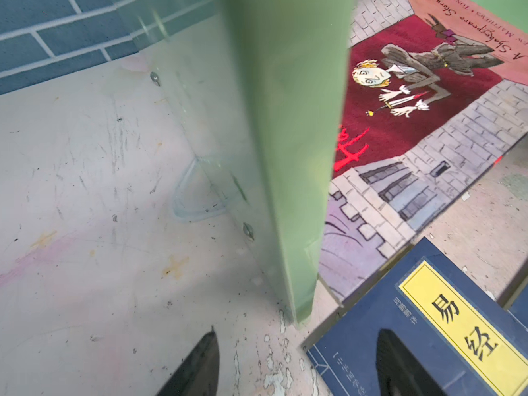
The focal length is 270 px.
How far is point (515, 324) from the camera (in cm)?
18.8
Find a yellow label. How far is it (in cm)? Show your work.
Pixel: (503, 367)
Endpoints: (453, 346), (482, 317)
Size in pixels = sqrt((482 - 453)^2 + (346 - 317)^2) = 41 px
Physical size: about 2.9 cm
Depth = focal length * physical size / size in pixels = 270 * 2.9 / 41 = 19.1 cm
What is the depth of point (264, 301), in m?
0.22
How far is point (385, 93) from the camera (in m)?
0.16
